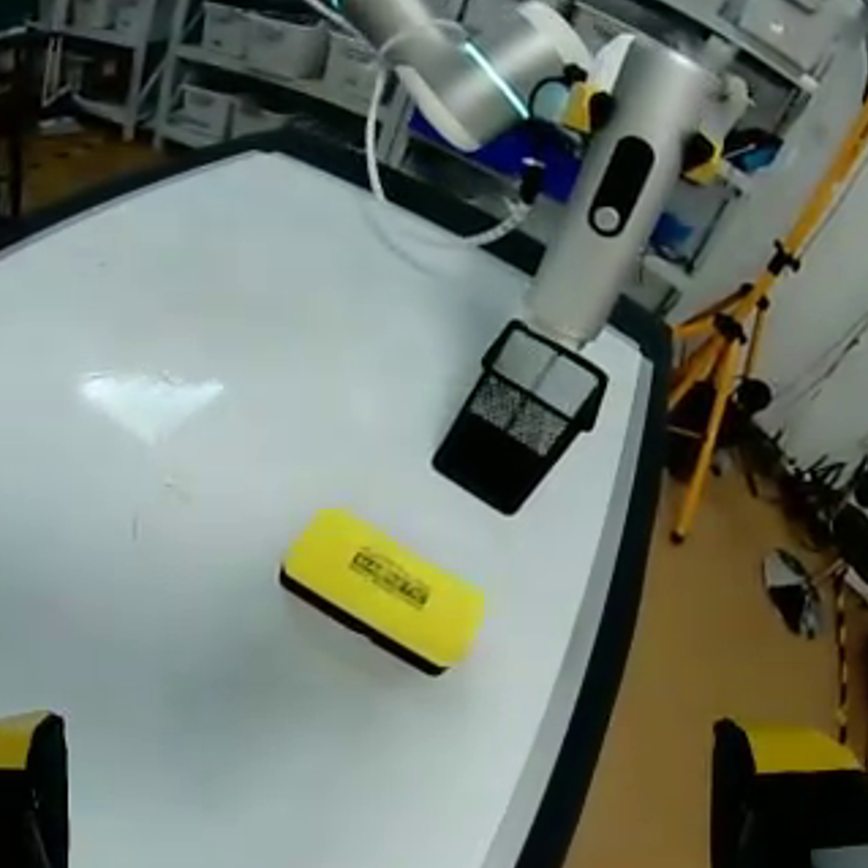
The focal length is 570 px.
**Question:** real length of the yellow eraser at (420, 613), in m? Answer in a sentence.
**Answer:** The longest visible dimension of the yellow eraser at (420, 613) is 0.108 m.

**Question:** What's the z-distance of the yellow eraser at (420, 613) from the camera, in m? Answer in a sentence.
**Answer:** In this image, the depth of the yellow eraser at (420, 613) is roughly 0.299 m.

